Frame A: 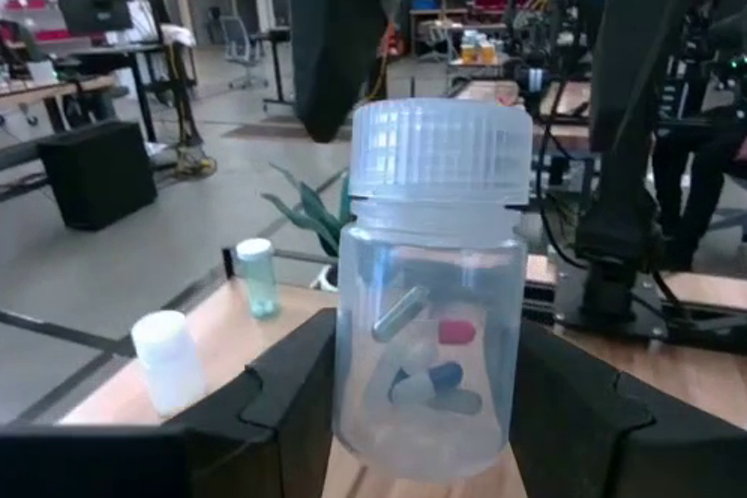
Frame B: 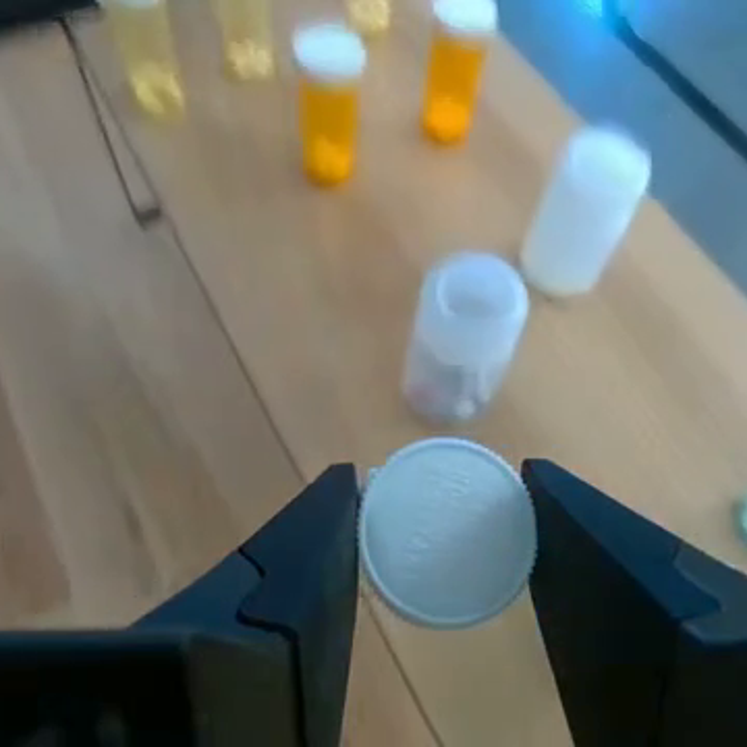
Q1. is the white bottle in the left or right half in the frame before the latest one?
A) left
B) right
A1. A

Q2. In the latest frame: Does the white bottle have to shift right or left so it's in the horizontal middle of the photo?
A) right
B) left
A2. B

